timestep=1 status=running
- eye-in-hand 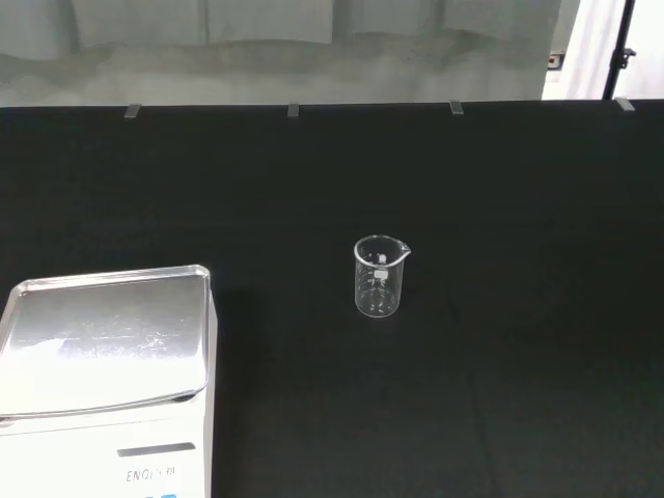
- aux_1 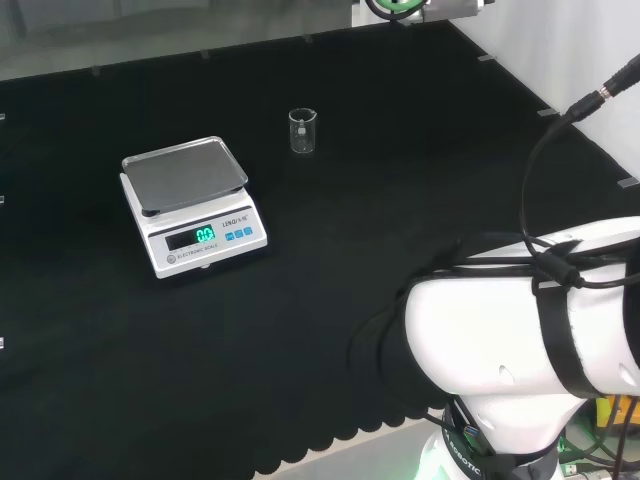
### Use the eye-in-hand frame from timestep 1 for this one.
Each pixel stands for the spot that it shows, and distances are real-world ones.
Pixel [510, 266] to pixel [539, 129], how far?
Approx. 33.7cm

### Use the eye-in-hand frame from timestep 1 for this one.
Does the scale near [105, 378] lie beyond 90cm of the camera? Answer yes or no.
No

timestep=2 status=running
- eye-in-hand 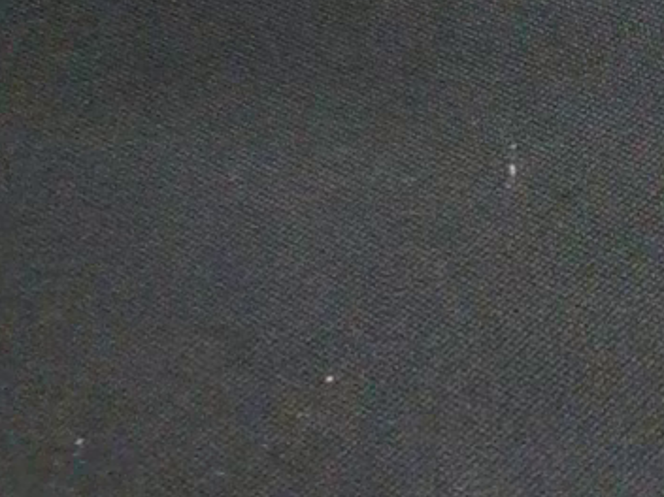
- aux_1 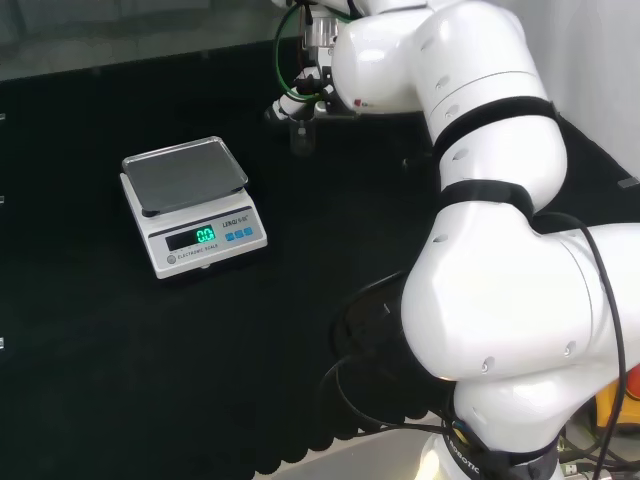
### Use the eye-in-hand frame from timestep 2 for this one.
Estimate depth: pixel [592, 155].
Approx. 16.0cm

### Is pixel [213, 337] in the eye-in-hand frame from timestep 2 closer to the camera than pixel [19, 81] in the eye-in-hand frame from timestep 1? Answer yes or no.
Yes

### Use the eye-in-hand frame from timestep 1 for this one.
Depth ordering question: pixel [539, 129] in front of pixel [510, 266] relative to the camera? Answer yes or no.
No

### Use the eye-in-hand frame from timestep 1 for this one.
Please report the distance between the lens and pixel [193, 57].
Approx. 125.5cm

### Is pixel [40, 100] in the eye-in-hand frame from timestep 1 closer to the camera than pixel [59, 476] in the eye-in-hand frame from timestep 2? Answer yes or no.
No

